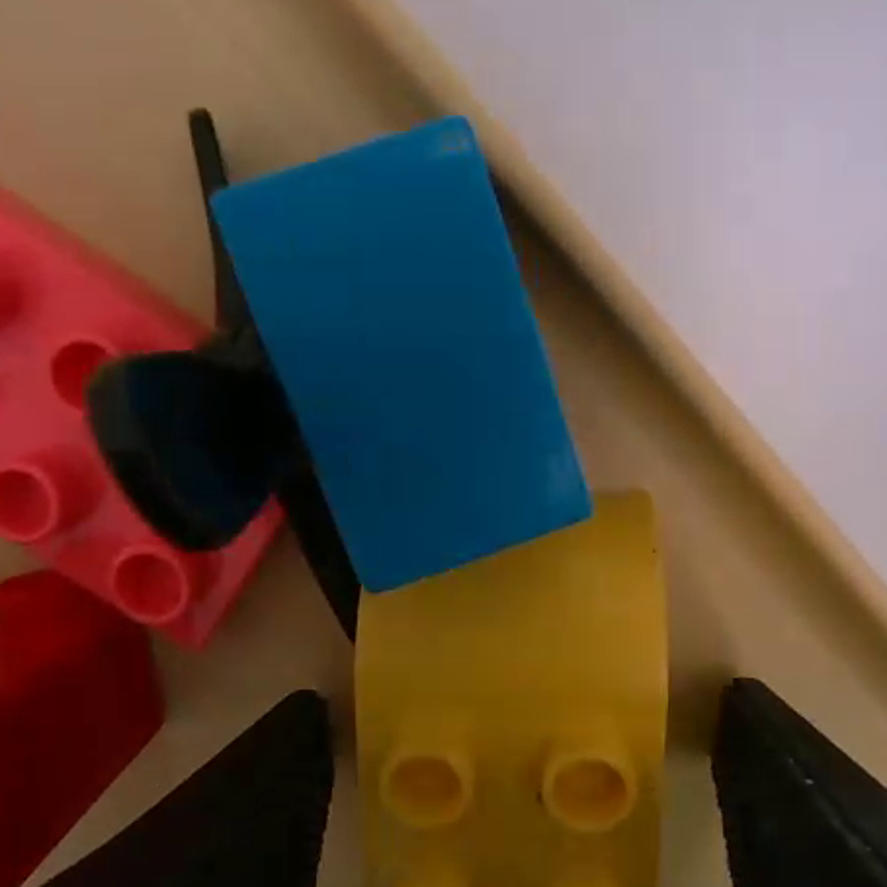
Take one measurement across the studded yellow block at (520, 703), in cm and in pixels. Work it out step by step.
Physical size ≈ 3.1 cm
Edge pixels: (358, 703), (665, 703)
Apparent size = 665 − 358 = 307 px
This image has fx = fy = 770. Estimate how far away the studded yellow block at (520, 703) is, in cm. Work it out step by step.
Distance from the camera = focal length × physical size ÷ apparent size = 770 × 3.1 ÷ 307 = 7.8 cm
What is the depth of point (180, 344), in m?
0.08
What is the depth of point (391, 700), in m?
0.08
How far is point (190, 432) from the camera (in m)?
0.05
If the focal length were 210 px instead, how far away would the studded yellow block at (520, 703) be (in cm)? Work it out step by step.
Distance from the camera = focal length × physical size ÷ apparent size = 210 × 3.1 ÷ 307 = 2.1 cm
